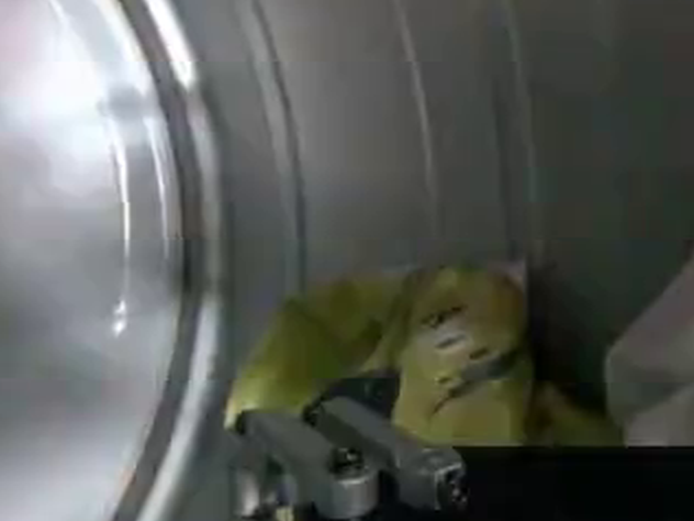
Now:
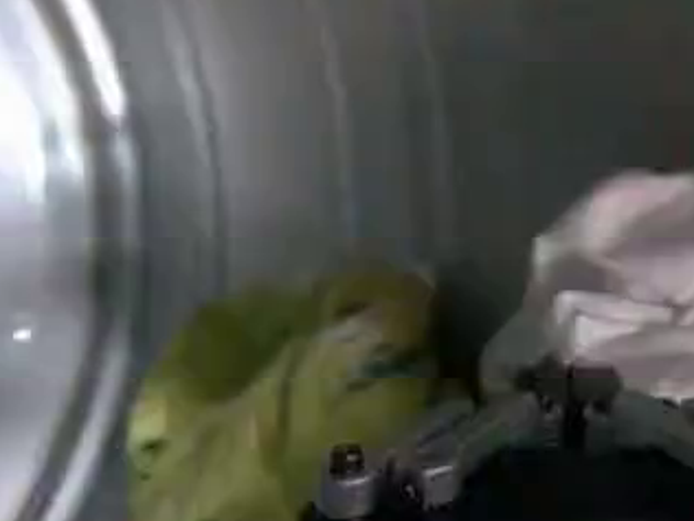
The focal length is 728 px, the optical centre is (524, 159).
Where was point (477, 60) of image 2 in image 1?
[569, 52]
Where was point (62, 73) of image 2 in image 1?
[140, 66]
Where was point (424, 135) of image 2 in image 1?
[512, 128]
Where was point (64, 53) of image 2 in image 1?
[141, 46]
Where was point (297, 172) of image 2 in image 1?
[378, 164]
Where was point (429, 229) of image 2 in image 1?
[518, 224]
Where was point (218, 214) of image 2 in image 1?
[298, 204]
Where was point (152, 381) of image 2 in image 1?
[243, 372]
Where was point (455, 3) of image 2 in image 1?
out of view
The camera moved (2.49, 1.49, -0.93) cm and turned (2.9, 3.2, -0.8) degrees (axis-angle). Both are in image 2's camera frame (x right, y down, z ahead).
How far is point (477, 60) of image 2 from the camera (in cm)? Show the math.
Match in image 1: (569, 52)
Lens distortion: small
Corrected for the turn = (569, 52) rotated by (-2.9, -3.2, 0.8) degrees = (529, 90)
Disparity in x = 529 - 477 = 52 px
Pixels from centre = 529 - 524 = 5 px
Depth = (focal length × move right - pixels from centre × move ahead) / disparity = (728 × 2.49 - 5 × (-0.93)) / 52 = (1812.72 - (-4.65)) / 52 = 1817.37 / 52 = 34.9 cm
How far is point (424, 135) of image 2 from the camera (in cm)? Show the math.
Match in image 1: (512, 128)
Lens distortion: small
Corrected for the turn = (512, 128) rotated by (-2.9, -3.2, 0.8) degrees = (471, 164)
Disparity in x = 471 - 424 = 47 px
Pixels from centre = 471 - 524 = -53 px
Depth = (focal length × move right - pixels from centre × move ahead) / disparity = (728 × 2.49 - (-53) × (-0.93)) / 47 = (1812.72 - 49.29) / 47 = 1763.43 / 47 = 37.5 cm
